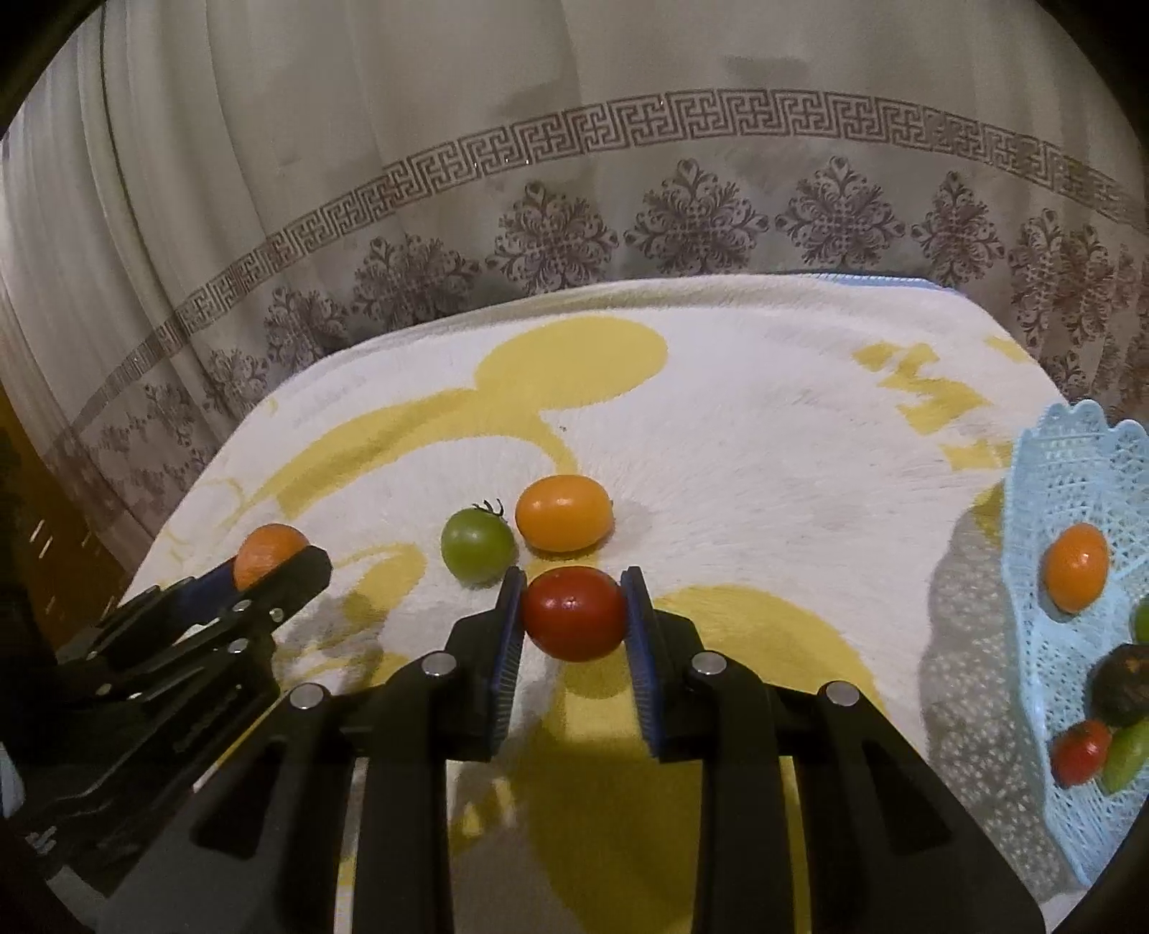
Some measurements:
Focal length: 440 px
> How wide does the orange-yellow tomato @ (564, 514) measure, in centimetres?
around 4.4cm
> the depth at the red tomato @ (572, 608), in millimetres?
around 104mm
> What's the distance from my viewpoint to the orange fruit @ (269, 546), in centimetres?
around 14.4cm
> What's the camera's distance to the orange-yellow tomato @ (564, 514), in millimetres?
around 190mm
